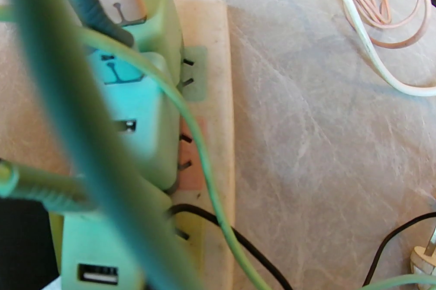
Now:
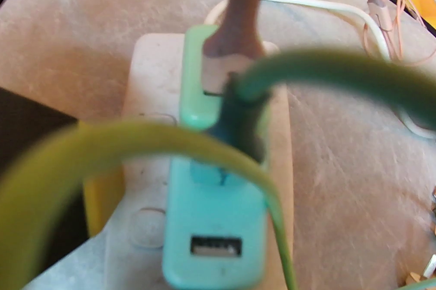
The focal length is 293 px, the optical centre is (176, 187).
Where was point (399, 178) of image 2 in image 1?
[395, 148]
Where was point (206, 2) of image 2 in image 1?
out of view
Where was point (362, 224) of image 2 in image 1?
[353, 195]
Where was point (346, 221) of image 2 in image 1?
[335, 192]
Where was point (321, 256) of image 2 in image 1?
[308, 228]
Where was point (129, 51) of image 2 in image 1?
hidden
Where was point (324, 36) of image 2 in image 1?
[309, 11]
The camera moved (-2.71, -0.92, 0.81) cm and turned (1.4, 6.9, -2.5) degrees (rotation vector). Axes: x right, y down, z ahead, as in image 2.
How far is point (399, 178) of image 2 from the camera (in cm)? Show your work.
Same point in image 1: (395, 148)
Lens distortion: too large to triangulate
Depth by eye ≈ 14.6 cm
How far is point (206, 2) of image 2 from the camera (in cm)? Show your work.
Same point in image 1: out of view, so can't triangulate
Depth by eye ≈ 18.1 cm
